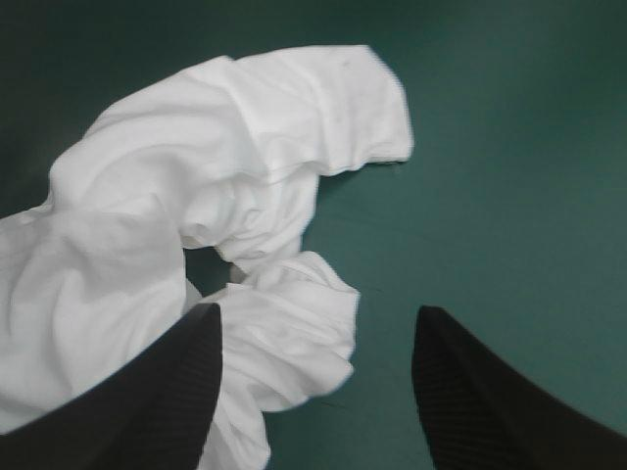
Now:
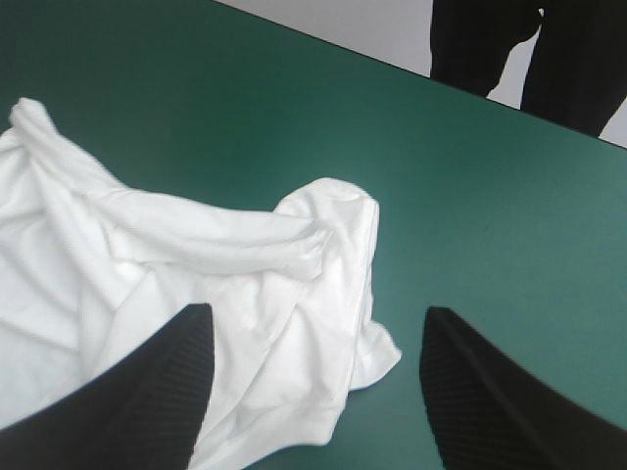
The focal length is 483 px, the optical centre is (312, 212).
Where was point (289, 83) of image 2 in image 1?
out of view
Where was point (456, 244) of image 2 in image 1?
out of view
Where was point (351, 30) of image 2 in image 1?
out of view
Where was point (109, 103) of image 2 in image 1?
out of view
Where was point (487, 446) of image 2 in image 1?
on the gripper
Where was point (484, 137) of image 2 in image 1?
out of view
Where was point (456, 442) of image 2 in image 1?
on the gripper
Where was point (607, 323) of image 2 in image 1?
out of view
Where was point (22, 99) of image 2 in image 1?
out of view
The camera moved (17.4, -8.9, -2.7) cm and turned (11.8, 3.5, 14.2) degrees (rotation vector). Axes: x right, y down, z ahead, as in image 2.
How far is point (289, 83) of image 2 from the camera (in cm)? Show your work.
Same point in image 1: out of view, so can't triangulate
Depth ≈ 49.2 cm
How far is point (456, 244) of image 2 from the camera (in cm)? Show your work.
Same point in image 1: out of view, so can't triangulate
Depth ≈ 42.2 cm
